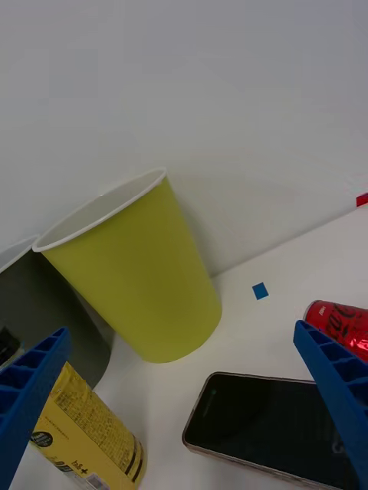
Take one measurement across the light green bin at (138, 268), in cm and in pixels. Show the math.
Real size ≈ 28.6 cm
Edges: (93, 199), (174, 360)
Size in pixels = √((174 − 93)² + (360 − 199)²) = 180 px
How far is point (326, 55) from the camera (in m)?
0.430
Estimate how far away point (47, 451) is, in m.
0.251
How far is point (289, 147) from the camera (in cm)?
48.4
